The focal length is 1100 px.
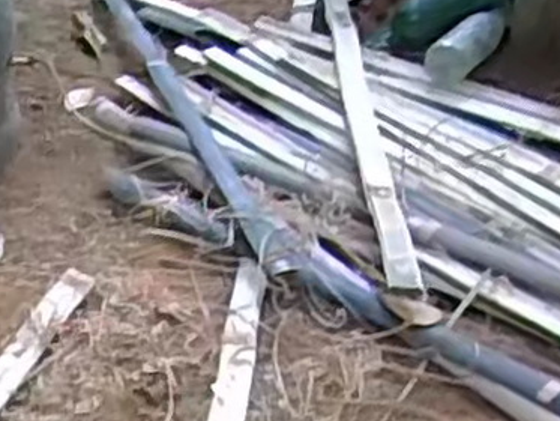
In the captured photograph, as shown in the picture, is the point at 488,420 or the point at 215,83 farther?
the point at 215,83

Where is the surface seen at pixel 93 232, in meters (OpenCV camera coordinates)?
(-0.222, 0.026, 1.298)

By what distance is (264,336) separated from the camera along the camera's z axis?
3.745 feet

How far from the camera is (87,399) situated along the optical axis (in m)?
1.07

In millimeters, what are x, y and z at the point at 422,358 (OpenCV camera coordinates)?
(141, 148, 1117)

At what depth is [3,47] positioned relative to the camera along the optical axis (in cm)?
127.8

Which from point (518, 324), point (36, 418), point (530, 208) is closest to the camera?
point (36, 418)

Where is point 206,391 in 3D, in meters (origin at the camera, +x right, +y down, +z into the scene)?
(-0.072, 0.179, 1.078)

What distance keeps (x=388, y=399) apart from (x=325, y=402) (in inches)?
2.44

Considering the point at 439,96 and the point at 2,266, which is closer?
the point at 2,266

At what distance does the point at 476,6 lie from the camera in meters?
1.57

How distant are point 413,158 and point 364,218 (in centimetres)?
14.9

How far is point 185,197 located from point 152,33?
16.58 inches

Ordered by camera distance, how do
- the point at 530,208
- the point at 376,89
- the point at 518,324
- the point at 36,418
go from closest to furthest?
the point at 36,418 → the point at 518,324 → the point at 530,208 → the point at 376,89

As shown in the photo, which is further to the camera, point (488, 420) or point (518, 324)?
point (518, 324)

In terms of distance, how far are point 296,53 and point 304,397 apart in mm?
660

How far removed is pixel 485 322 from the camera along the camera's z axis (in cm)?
117.7

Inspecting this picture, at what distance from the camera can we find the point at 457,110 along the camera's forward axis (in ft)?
4.92

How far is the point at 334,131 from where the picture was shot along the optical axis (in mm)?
1408

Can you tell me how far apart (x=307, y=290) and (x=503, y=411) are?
235 mm

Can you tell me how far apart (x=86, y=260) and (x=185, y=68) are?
430 millimetres

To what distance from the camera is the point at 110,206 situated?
1336 mm

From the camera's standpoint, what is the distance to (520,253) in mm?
1247
